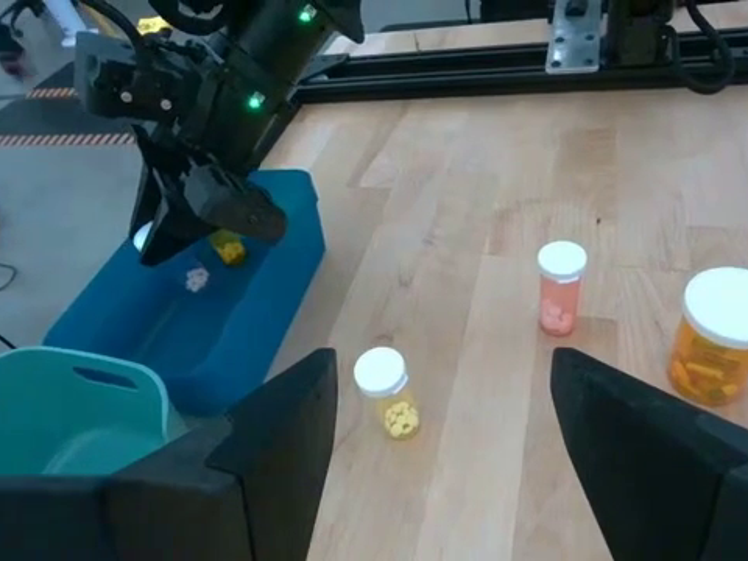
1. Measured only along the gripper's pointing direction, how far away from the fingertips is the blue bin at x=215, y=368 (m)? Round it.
0.16 metres.
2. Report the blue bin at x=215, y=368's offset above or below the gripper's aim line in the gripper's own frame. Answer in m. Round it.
Down by 0.09 metres.
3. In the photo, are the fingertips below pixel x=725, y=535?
No.
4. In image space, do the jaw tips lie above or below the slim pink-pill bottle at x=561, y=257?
Below.
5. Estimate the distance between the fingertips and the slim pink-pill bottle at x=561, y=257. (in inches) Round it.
8 inches.
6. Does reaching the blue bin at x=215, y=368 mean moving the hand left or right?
Left.
